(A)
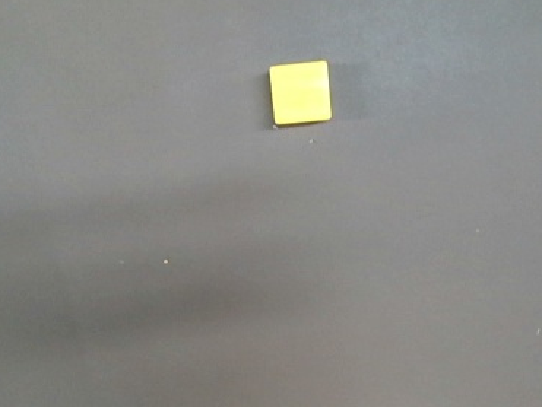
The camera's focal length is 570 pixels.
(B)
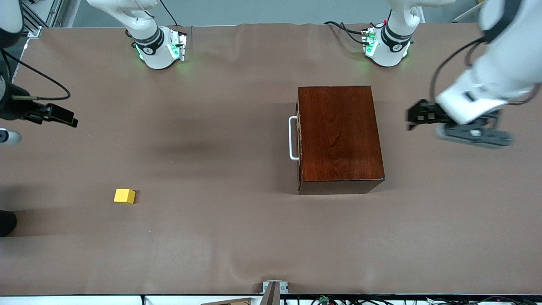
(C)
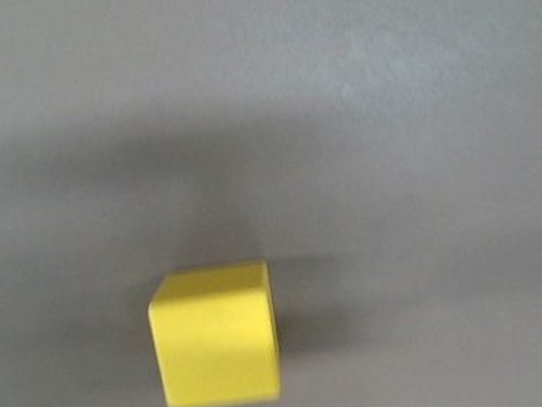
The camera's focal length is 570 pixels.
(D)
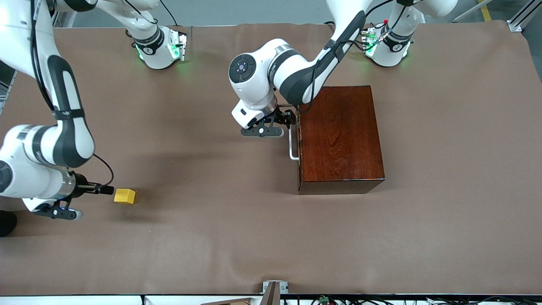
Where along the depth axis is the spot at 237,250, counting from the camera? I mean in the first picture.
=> 567 millimetres.
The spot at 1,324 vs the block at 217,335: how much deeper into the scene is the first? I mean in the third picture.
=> 49 millimetres.
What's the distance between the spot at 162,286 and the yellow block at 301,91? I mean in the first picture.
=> 240 millimetres.
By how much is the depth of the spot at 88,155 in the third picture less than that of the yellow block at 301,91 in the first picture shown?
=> 231 millimetres.
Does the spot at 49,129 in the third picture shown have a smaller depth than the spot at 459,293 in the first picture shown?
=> Yes.
